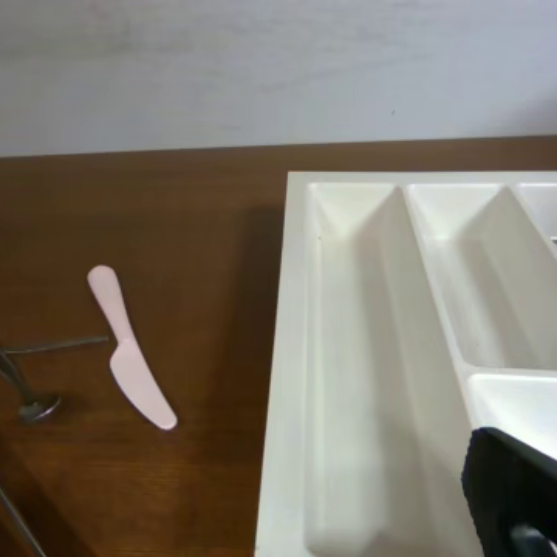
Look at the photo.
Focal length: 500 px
What's the approach-axis offset to the pale plastic knife from the fingertips, in centimeters? Answer in a sentence. Answer: Along the tool axis, the pale plastic knife sits beyond the tool tip by 19.2 cm.
Hey, is the handle near (102, 280) within 20 cm of your fingertips right now? Answer: No.
Tell me how far the end effector's fingertips are from the utensil near (37, 407). In centimeters, please. Answer in a sentence. Answer: The distance from the fingertips to the utensil near (37, 407) is 24.1 cm.
Do we move right or left to line up with the pale plastic knife? Answer in a sentence. Answer: Relative to the end effector, the pale plastic knife falls on the left.
